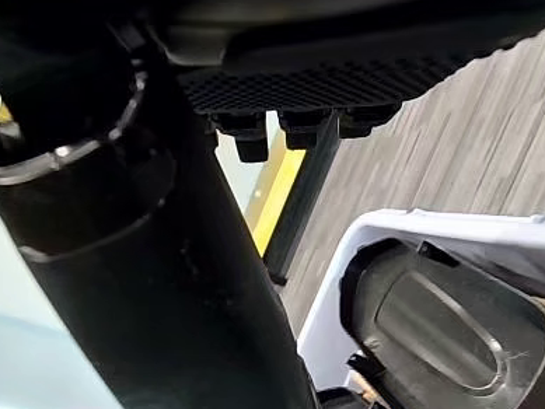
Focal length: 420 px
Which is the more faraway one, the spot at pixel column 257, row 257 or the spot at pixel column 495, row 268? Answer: The spot at pixel column 495, row 268
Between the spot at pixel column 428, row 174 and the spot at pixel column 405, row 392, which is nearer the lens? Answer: The spot at pixel column 405, row 392
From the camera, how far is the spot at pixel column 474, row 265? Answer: Roughly 34.8 cm
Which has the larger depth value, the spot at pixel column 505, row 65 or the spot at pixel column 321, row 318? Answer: The spot at pixel column 505, row 65
